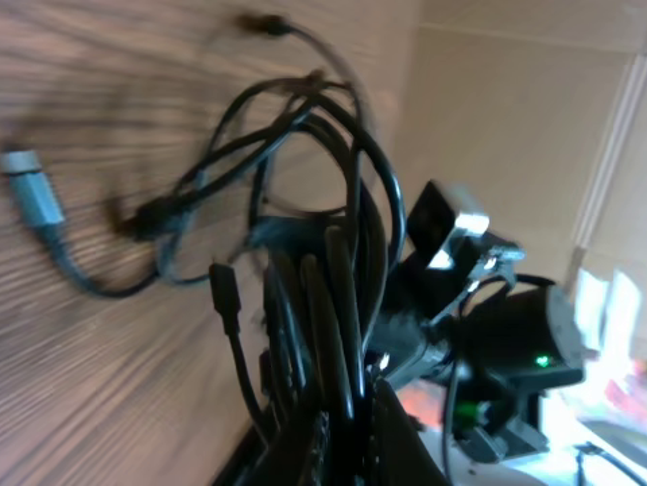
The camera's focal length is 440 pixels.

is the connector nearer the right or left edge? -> left
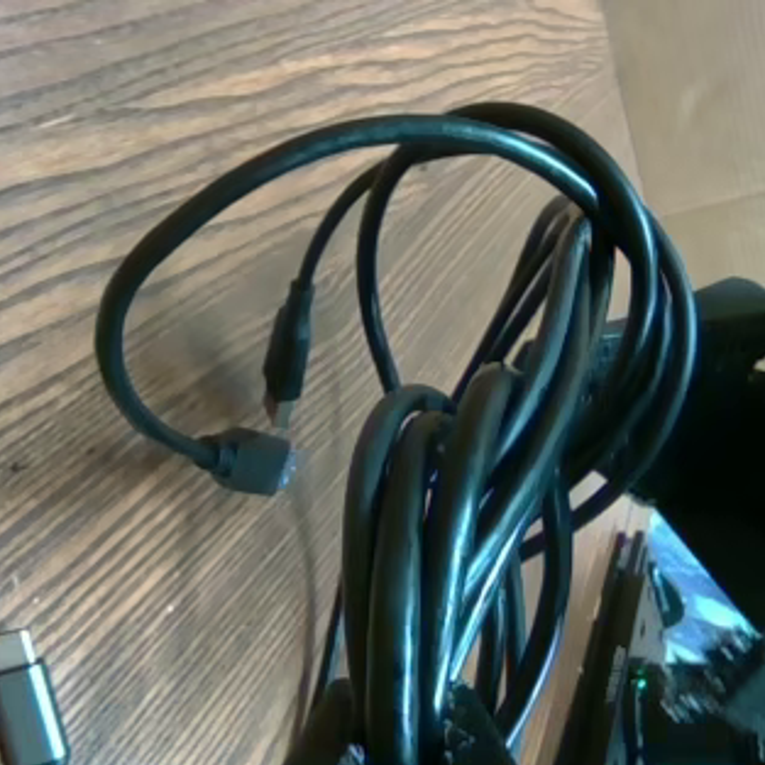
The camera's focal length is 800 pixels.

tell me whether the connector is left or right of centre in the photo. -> left
